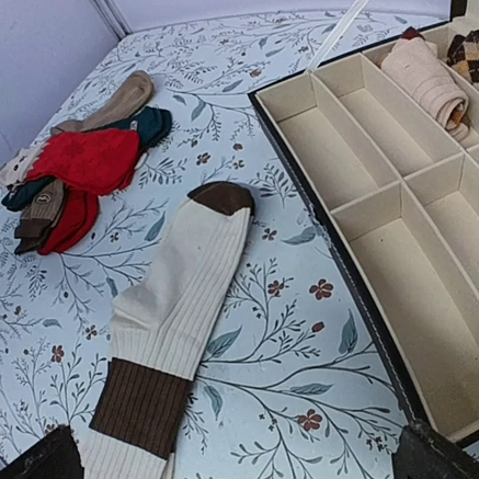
Q: What forward advance puts the fingertips level with the socks @ <169, 327>? [millimetres] Just the number.
A: 176
Q: Q: lateral offset of the socks @ <169, 327> from the end effector's fingertips. [millimetres]
A: 52 to the left
